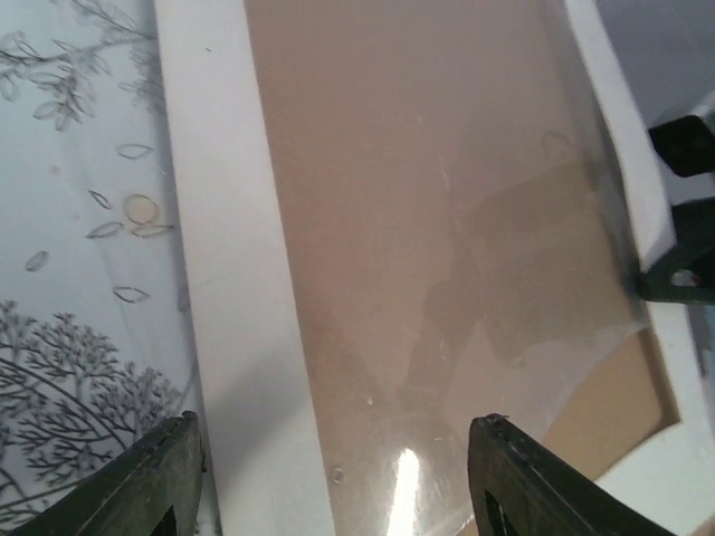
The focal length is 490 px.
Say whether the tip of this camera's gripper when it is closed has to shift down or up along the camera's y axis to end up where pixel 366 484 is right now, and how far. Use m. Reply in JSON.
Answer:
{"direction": "down", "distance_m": 0.021}

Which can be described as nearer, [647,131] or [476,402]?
[476,402]

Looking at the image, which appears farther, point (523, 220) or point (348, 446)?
point (523, 220)

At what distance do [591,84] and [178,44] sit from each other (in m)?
0.306

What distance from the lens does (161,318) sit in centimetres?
10.1

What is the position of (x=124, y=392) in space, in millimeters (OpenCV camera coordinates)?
(-46, 24, 92)

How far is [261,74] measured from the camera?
5.31 inches

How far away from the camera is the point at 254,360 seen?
11.1 cm

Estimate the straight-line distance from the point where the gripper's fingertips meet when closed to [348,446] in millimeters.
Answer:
30

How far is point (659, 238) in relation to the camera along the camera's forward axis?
29.5 cm

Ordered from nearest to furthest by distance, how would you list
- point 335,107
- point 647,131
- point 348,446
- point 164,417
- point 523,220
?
point 164,417 → point 348,446 → point 335,107 → point 523,220 → point 647,131

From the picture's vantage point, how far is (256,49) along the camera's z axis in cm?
13.6

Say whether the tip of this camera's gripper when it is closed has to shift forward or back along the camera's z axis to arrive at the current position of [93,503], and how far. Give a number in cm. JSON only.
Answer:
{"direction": "back", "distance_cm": 3.7}

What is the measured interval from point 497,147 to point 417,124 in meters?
0.058

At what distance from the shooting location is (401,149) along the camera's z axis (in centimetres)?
17.2

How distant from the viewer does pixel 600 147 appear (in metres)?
0.327

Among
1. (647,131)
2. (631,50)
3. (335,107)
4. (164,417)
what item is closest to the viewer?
(164,417)

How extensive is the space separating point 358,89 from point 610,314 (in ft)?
0.626

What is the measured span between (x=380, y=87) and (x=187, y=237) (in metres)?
0.098

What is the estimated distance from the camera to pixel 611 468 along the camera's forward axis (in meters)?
0.226

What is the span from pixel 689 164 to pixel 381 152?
0.851 feet

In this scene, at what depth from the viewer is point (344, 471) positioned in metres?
0.120

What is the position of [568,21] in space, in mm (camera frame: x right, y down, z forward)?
(142, -167, 335)

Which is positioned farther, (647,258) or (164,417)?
(647,258)

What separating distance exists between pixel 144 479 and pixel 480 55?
0.233 m

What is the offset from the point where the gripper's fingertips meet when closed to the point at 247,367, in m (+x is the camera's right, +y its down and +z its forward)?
(-0.020, -0.011, 0.015)

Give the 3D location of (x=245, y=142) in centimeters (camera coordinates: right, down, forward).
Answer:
(-3.0, -3.3, 12.6)
